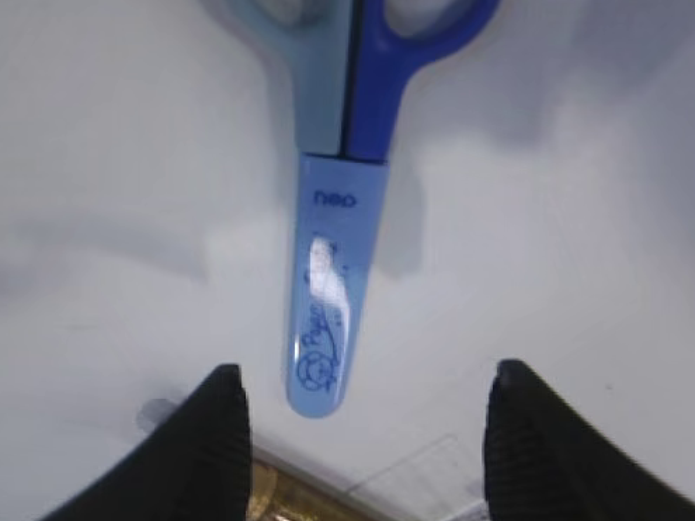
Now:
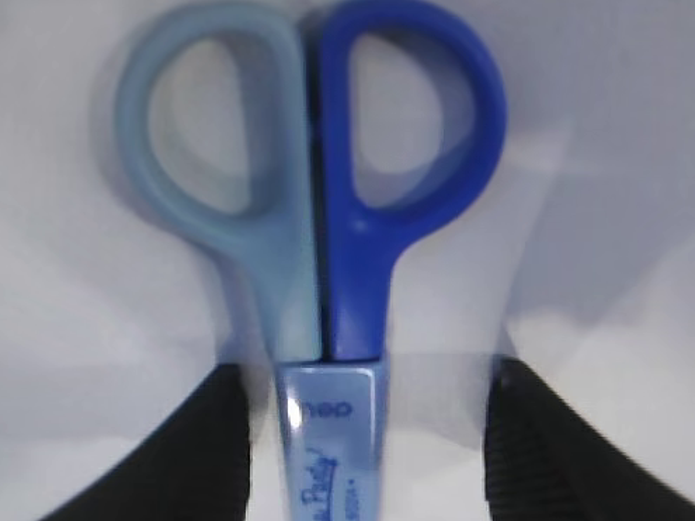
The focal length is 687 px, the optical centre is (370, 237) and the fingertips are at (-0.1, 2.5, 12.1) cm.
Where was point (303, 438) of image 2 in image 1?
[313, 222]
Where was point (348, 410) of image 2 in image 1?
[353, 203]
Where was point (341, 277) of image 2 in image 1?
[362, 87]
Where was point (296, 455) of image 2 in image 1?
[305, 236]
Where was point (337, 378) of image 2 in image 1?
[348, 173]
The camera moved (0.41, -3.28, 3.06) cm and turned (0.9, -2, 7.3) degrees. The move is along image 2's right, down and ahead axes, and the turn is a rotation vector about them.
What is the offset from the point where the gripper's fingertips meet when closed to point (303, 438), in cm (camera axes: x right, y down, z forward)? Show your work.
Match in image 1: (313, 222)
Lens distortion: small
Corrected for the turn = (313, 222) rotated by (-0.9, 2, -7.3) degrees = (336, 239)
Shift in y = 239 - 438 = -199 px
Pixels from centre = 239 - 237 = 2 px
Depth = (focal length * move down - pixels from centre * move ahead) / shift = (687 * (-3.28) - 2 * 3.06) / (-199) = (-2253.36 - 6.12) / (-199) = -2259.48 / (-199) = 11.4 cm
Right of the camera = (x - centre x) * depth / focal length = (303 - 370) * 11.4 / 687 = -1.1 cm
Down from the camera = (y - centre y) * depth / focal length = (438 - 237) * 11.4 / 687 = 3.3 cm
Offset = (right, down, depth) - fingertips = (-1.1, 3.3, 11.4) - (-0.1, 2.5, 12.1) = (-1.0, 0.8, -0.7) cm
Between the fingers? yes
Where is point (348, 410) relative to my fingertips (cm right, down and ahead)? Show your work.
Match in image 1: (353, 203)
Lens distortion: small
Corrected for the turn = (353, 203) rotated by (-0.9, 2, -7.3) degrees = (373, 215)
Shift in y = 215 - 410 = -195 px
Pixels from centre = 215 - 237 = -22 px
Depth = (focal length * move down - pixels from centre * move ahead) / shift = (687 * (-3.28) - (-22) * 3.06) / (-195) = (-2253.36 - (-67.32)) / (-195) = -2186.04 / (-195) = 11.2 cm
Right of the camera = (x - centre x) * depth / focal length = (348 - 370) * 11.2 / 687 = -0.4 cm
Down from the camera = (y - centre y) * depth / focal length = (410 - 237) * 11.2 / 687 = 2.8 cm
Offset = (right, down, depth) - fingertips = (-0.4, 2.8, 11.2) - (-0.1, 2.5, 12.1) = (-0.3, 0.3, -0.9) cm
Between the fingers? yes
